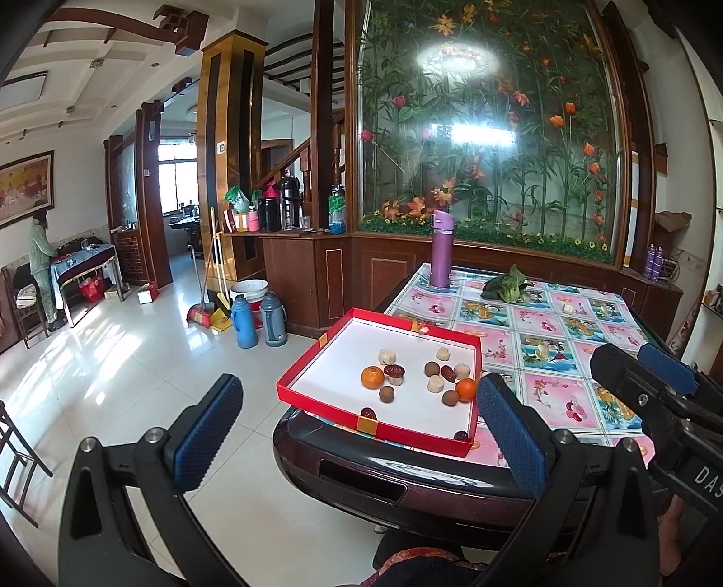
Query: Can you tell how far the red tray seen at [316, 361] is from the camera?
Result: Around 43.6 centimeters.
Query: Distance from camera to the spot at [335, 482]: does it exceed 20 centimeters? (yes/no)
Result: Yes
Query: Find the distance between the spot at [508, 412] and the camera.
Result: About 7.8 centimeters.
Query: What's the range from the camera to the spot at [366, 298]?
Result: 184.7 centimeters.
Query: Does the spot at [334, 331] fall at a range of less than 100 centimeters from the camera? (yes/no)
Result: Yes
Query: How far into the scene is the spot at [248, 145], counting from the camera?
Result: Depth: 192.8 centimeters.
